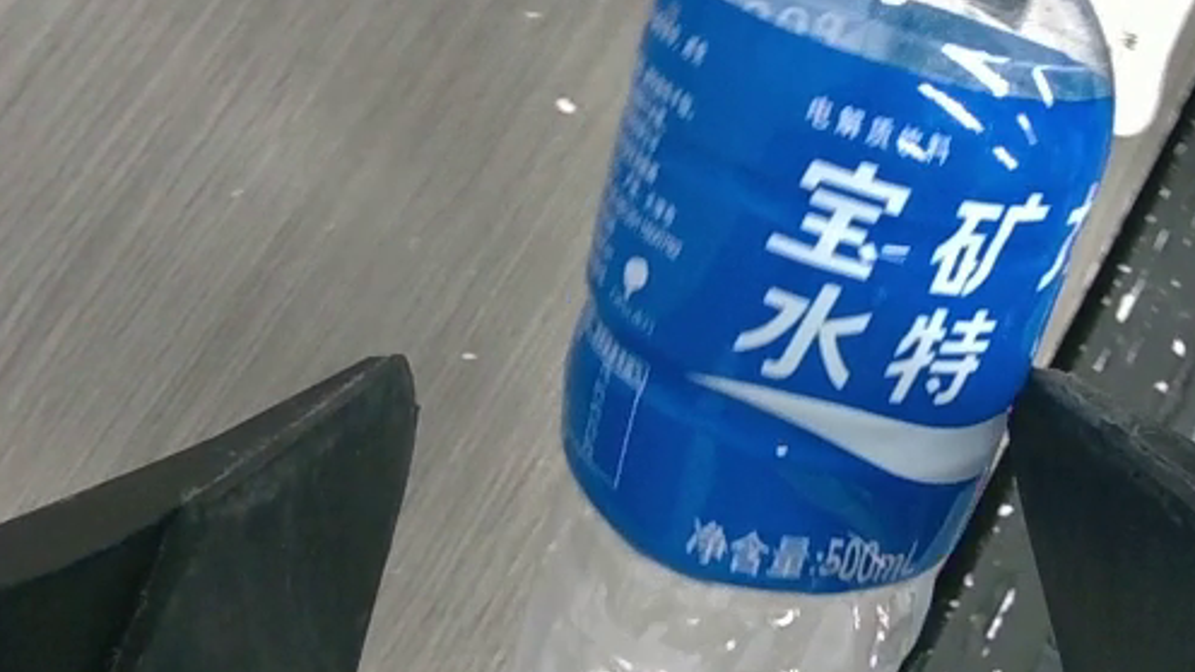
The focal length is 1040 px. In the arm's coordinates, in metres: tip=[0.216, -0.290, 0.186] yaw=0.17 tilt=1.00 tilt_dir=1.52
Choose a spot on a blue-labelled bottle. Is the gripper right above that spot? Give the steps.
Blue-labelled bottle: pixel (863, 136)
Spot straight below the gripper: (702, 375)
Offset right in the picture ≈ 0.001 m
Offset up in the picture ≈ 0.025 m
Picture right, in the arm's axes = (cos(yaw), sin(yaw)) = (cos(0.17), sin(0.17)) = (0.986, 0.169)
Picture up, in the arm's axes = (-sin(yaw), cos(yaw)) = (-0.169, 0.986)
Move = offset right × picture right + offset up × picture up = 0.001 × (0.986, 0.169) + 0.025 × (-0.169, 0.986) = (-0.003, 0.025) m
Goal = tip + move = (0.216, -0.290) + (-0.003, 0.025) = (0.213, -0.265) m
Distance to move = √((-0.003)² + 0.025²) = 0.025 m
Lined up (within 0.02 m)? 0.025 ≥ 0.02, so no
